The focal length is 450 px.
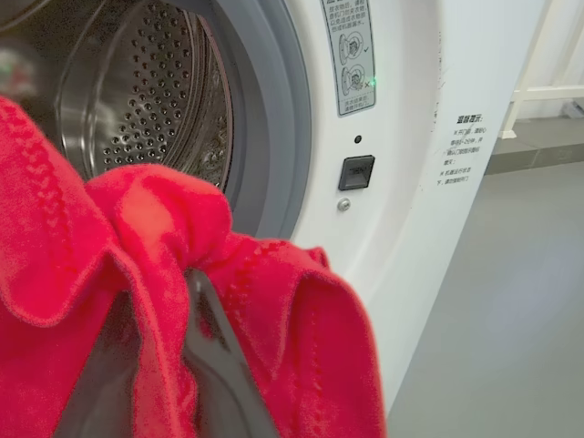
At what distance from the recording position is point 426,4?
0.227 metres

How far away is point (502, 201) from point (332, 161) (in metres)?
1.092

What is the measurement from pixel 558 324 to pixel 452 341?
0.213 m

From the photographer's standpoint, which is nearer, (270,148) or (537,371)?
(270,148)

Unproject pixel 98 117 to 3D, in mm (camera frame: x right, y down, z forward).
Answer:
(-210, -113, 462)

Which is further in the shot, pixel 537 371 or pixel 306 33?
pixel 537 371

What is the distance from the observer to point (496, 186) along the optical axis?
1.299 metres

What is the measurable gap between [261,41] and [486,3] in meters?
0.117

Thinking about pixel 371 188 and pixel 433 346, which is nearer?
pixel 371 188

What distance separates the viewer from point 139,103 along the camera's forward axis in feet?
1.562

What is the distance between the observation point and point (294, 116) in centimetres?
23.4

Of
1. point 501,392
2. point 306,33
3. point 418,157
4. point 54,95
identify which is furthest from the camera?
point 501,392

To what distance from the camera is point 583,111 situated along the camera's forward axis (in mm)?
1534

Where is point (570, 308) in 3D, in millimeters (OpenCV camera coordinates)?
(495, 161, 951)

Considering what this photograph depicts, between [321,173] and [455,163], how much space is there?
82 millimetres

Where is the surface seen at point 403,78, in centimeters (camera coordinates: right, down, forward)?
(5.7, -7.4, 25.4)

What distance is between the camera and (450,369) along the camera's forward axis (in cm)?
76.4

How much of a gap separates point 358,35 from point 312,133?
53 millimetres

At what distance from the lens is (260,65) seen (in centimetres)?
20.8

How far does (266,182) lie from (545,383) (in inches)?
27.59

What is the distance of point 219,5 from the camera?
0.609 feet

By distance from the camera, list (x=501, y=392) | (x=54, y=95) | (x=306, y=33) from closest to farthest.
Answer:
(x=306, y=33), (x=54, y=95), (x=501, y=392)

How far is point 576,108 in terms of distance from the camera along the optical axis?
60.08 inches
